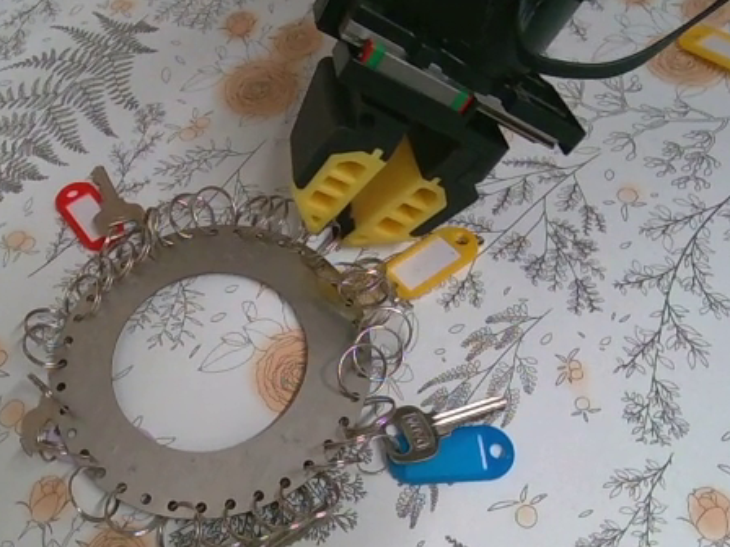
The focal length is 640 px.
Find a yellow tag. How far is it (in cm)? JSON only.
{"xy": [427, 261], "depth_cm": 28.5}
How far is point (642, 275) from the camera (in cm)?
27.3
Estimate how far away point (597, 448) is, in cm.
24.4
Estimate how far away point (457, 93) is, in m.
0.212
